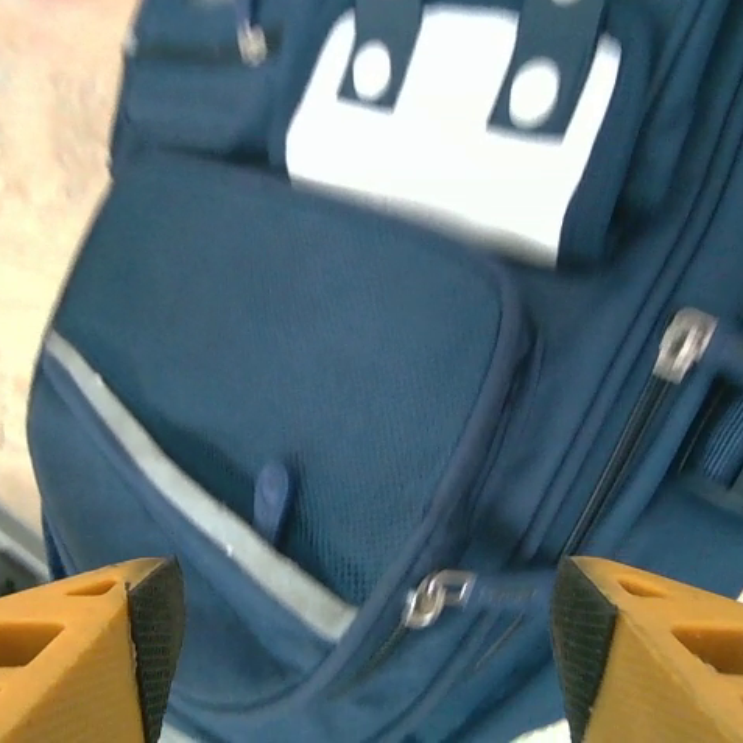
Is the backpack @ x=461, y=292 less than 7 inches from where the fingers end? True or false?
True.

